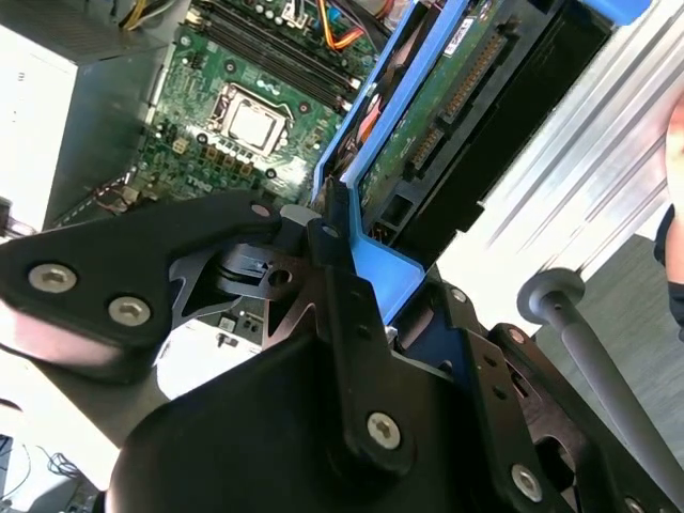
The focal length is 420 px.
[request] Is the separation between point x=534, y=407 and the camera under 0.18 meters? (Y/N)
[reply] Y.
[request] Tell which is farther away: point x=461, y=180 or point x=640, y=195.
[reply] point x=640, y=195
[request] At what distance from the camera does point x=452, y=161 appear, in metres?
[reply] 0.13
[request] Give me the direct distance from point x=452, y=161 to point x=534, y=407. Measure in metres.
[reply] 0.07
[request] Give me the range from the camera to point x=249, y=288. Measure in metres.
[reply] 0.11
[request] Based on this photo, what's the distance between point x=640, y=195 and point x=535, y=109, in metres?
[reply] 0.44
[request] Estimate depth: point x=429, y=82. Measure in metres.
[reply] 0.13
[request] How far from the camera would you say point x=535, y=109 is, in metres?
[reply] 0.12
